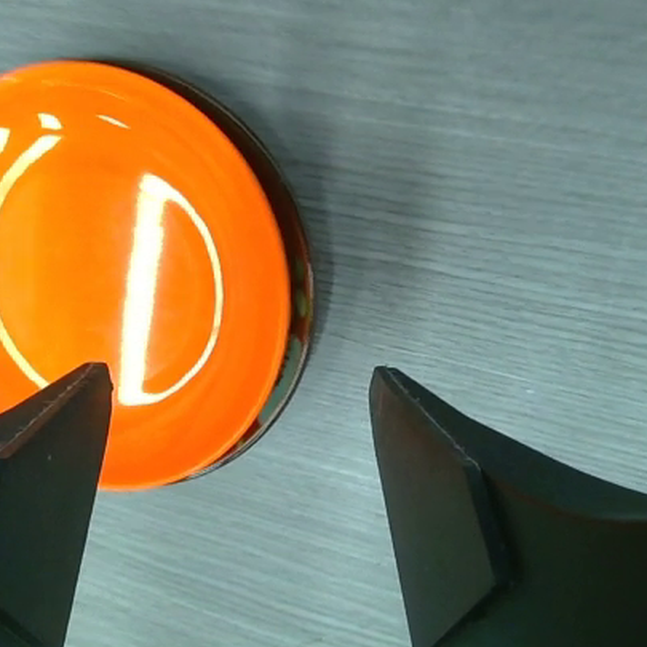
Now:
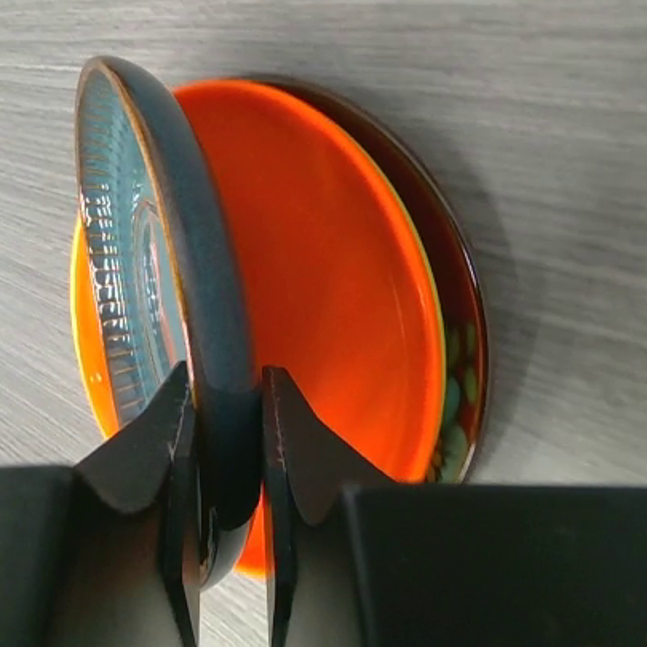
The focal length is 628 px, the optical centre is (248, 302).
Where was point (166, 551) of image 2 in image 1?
on the gripper
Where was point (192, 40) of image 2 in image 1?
[18, 17]
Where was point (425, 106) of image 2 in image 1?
[246, 90]
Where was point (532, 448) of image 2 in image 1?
[338, 346]
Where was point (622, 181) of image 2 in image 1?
[388, 150]
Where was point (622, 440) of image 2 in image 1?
[396, 330]
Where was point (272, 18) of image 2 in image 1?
[104, 5]
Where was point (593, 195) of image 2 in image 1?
[370, 160]
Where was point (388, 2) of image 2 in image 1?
[212, 4]
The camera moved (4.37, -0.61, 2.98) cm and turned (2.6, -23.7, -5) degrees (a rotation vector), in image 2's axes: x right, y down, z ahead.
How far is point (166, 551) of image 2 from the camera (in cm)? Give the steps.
Same point in image 1: it moves with the camera, so can't triangulate
Depth by eye ≈ 7.0 cm
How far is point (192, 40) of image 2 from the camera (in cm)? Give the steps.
Same point in image 1: (18, 17)
Lens distortion: small
With the camera's turn undone = (18, 17) rotated by (-2.6, 23.7, 5) degrees = (311, 58)
Parallax in x = 311 − 192 = 119 px
Pixels from centre = 311 − 248 = 63 px
Depth = (focal length × move right − pixels from centre × move ahead) ÷ parallax = (628 × 4.37 − 63 × 2.98) ÷ 119 = (2744.36 − 187.74) ÷ 119 = 2556.62 ÷ 119 = 21.5 cm
